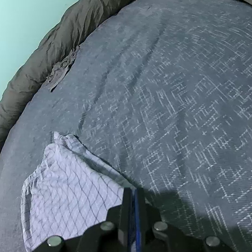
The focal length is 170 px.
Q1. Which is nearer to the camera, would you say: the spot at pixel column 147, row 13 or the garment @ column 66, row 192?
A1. the garment @ column 66, row 192

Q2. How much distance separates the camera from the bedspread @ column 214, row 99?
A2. 5.6 inches

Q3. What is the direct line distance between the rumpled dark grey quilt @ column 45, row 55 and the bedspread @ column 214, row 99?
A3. 34.3 inches

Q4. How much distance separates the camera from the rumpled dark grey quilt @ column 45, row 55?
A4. 29.7 inches

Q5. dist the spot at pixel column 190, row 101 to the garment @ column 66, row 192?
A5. 7.3 inches

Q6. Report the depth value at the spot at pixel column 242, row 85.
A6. 4.9 inches

